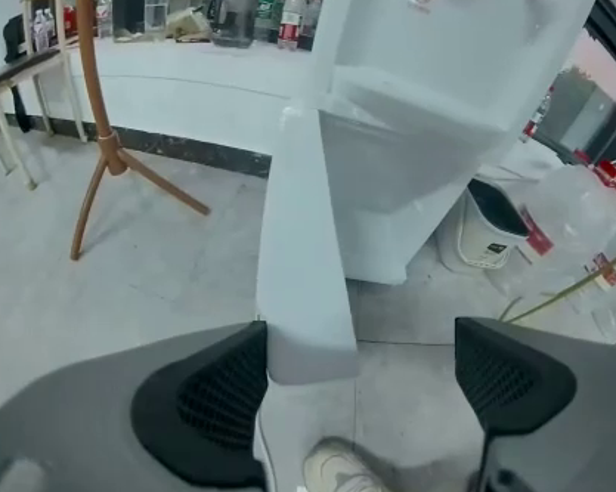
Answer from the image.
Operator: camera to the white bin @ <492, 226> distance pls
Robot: Depth: 42.9 cm.
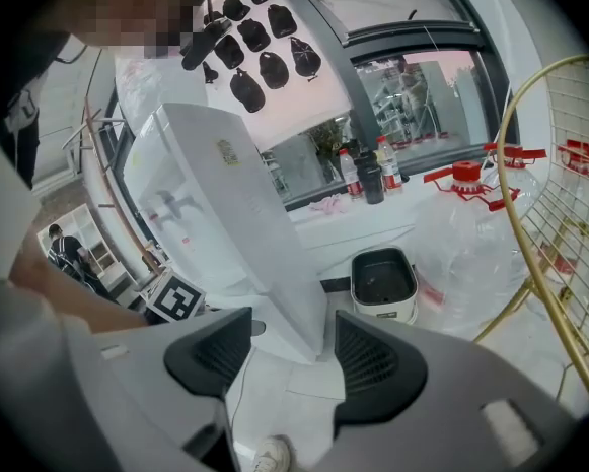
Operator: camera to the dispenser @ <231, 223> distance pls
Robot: Depth: 28.6 cm.
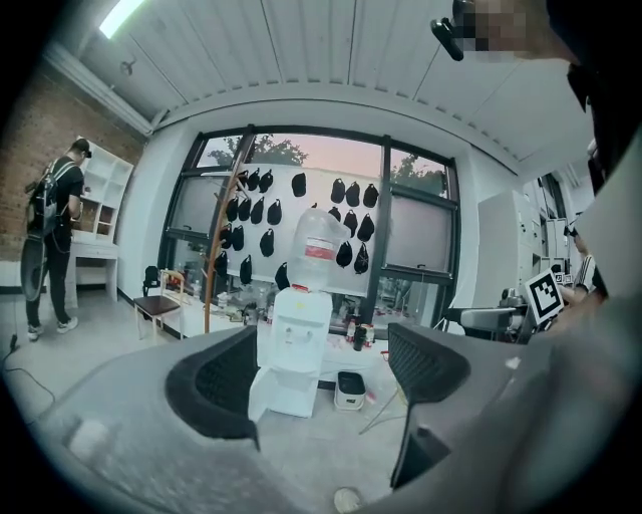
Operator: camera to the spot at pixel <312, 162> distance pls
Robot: Depth: 151.3 cm.
